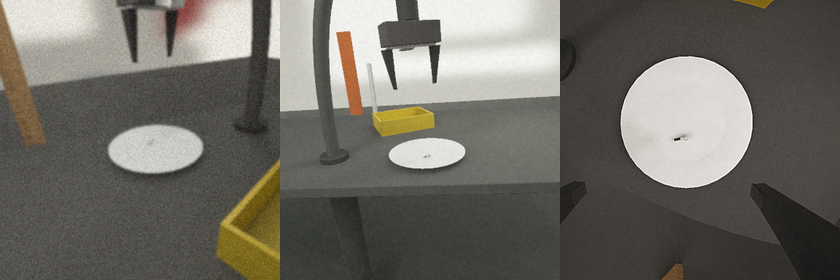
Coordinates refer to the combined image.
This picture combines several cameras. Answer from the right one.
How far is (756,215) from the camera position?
1.237ft

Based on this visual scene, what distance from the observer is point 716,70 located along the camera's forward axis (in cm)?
28.7

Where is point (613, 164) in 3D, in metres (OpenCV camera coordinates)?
(-0.166, 0.047, 0.306)

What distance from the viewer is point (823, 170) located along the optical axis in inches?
15.18

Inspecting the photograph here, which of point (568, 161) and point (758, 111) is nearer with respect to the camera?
point (758, 111)

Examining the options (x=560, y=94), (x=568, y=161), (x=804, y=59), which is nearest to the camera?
(x=560, y=94)

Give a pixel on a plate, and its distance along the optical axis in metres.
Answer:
[691, 112], 0.304 metres

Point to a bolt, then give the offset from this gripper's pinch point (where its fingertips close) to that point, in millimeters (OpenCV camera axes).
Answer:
[681,138], offset (-11, -34, 202)

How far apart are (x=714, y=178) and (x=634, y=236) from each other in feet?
3.588

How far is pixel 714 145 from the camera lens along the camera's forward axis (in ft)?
1.058

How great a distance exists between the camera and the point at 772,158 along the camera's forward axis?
0.351 m

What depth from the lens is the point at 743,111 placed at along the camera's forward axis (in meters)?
0.308

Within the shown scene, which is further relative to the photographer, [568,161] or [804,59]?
[568,161]

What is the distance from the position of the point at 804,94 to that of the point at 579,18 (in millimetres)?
507

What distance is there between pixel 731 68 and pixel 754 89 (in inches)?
2.31

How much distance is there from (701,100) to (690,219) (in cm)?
100.0

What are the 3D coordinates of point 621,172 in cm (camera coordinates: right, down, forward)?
(-15.2, 6.5, 31.2)

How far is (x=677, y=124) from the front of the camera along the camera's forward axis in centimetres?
30.5

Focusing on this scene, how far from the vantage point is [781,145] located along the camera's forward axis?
349mm
